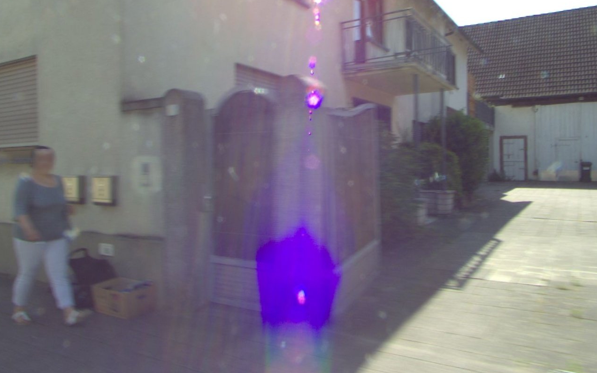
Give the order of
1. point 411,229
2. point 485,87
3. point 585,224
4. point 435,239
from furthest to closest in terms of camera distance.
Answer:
point 485,87
point 585,224
point 411,229
point 435,239

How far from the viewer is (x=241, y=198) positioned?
435cm

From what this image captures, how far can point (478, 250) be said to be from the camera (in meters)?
7.14

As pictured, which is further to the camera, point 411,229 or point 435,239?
point 411,229

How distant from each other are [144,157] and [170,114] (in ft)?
2.14

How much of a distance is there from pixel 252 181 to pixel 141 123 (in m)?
1.43

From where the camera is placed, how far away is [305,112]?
12.1 ft

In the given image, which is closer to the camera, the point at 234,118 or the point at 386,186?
the point at 234,118

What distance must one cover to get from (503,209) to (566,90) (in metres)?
12.9

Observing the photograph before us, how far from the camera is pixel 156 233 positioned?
4703 millimetres

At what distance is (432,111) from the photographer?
14.7m

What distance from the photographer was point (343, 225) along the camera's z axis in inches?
173

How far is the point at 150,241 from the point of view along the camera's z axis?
4700mm

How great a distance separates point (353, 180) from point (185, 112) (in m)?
1.79

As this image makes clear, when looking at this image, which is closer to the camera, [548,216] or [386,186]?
[386,186]

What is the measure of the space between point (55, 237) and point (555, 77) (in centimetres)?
2444

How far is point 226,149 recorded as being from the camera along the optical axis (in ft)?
14.6

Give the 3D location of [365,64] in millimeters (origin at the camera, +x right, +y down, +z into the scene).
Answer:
(1545, -2692, 10460)

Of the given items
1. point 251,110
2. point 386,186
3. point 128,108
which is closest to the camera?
point 251,110

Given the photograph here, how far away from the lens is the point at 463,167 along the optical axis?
12.7 m

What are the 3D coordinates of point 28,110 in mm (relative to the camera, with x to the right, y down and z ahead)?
(-3575, -972, 6102)

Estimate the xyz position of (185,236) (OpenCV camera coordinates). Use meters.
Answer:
(-1.07, 0.45, 4.40)

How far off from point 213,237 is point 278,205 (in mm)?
1056
